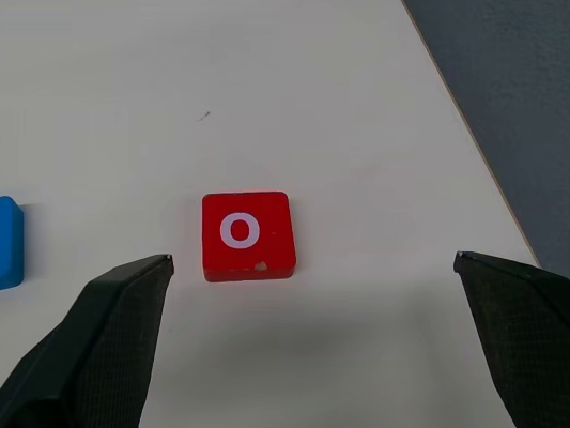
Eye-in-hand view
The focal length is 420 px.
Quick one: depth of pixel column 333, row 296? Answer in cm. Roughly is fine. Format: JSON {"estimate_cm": 16}
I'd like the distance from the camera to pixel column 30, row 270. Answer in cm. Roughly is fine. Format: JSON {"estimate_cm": 15}
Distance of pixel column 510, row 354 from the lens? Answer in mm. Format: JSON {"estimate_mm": 82}
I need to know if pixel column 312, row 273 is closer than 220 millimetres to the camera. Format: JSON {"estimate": true}
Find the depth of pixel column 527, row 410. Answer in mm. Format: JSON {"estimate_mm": 76}
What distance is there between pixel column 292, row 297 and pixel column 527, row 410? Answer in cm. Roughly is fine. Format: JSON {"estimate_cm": 9}
